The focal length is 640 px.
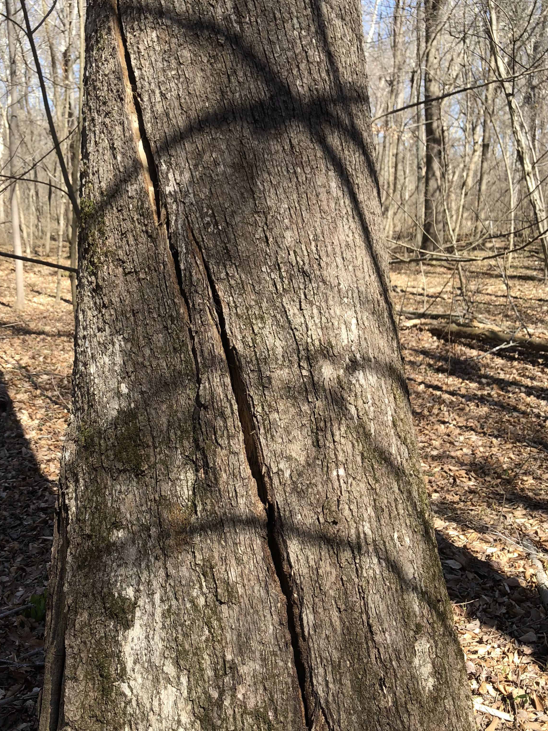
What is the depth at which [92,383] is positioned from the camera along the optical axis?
1.58 metres

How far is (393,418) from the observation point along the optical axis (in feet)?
5.25

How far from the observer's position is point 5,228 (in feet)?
86.2

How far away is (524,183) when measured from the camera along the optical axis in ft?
64.6

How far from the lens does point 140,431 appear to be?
4.87ft

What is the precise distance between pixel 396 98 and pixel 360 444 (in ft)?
62.6

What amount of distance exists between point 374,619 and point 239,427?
523mm

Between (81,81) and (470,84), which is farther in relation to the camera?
(470,84)

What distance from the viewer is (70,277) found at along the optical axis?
29.8 feet

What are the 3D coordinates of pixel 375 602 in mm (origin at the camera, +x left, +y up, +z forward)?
(-227, -534, 1439)

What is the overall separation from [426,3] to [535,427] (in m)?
7.12

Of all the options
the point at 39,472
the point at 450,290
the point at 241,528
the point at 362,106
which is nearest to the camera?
the point at 241,528

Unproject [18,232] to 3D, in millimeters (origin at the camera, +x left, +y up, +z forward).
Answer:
(4622, 2399, 11414)

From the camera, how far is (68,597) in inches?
59.0

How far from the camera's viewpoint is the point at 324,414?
1.47 m

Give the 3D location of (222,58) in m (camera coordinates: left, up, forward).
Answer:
(0.12, 0.72, 1.52)

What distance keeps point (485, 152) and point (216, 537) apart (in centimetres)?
1848

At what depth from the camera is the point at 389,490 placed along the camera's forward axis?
153 centimetres

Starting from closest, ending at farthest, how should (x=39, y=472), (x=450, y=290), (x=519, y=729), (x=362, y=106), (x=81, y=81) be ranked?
(x=362, y=106) < (x=519, y=729) < (x=39, y=472) < (x=81, y=81) < (x=450, y=290)

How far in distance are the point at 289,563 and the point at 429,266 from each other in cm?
1629

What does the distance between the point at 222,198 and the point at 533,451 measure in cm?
550

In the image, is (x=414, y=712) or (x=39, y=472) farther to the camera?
(x=39, y=472)

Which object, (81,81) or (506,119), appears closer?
(81,81)
